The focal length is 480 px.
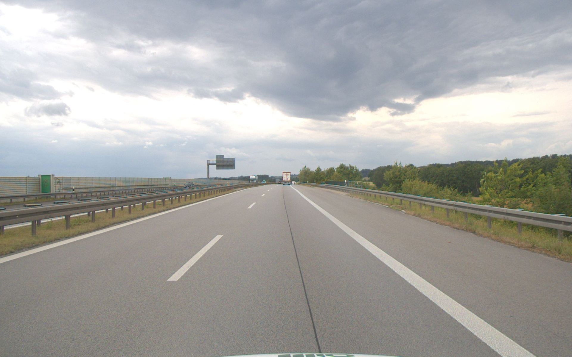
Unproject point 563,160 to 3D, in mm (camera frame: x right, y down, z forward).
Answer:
(13110, -704, 23125)

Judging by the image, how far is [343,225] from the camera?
1610 centimetres

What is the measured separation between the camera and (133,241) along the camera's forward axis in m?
11.9

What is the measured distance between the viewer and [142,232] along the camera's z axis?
13.8m

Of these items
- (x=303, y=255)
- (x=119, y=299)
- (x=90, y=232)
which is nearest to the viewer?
(x=119, y=299)

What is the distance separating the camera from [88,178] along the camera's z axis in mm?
56587

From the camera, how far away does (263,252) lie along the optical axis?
10.1 metres

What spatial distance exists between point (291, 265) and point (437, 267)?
2556 millimetres

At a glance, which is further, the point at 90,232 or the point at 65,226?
the point at 65,226

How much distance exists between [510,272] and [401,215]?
41.5ft

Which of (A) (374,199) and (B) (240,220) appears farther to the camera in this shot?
(A) (374,199)

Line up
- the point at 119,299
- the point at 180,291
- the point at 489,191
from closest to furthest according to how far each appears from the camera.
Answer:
the point at 119,299
the point at 180,291
the point at 489,191

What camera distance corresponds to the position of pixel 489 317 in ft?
17.9

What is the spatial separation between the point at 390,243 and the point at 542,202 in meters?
8.20

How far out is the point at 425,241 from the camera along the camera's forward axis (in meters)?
12.0

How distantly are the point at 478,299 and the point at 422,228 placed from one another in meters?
9.32

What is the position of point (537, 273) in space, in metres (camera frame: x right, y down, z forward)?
(4.04, 1.54, 7.88)

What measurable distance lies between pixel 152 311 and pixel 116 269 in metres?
3.07

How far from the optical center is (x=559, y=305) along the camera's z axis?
19.4 feet

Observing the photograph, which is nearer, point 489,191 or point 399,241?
point 399,241

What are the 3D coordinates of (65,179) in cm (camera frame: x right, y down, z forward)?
(-2368, 44, 5060)

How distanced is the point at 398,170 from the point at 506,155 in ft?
63.1

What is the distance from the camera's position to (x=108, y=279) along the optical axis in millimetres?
7337
